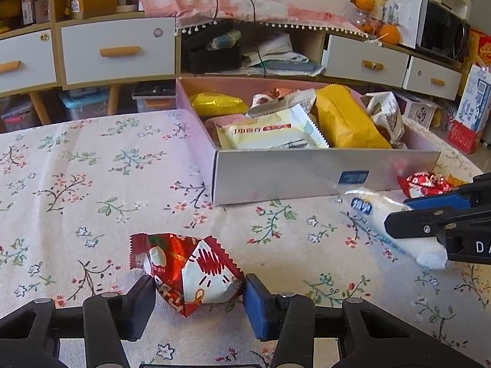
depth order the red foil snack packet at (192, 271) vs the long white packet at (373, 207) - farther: the long white packet
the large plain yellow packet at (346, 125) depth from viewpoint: 255 mm
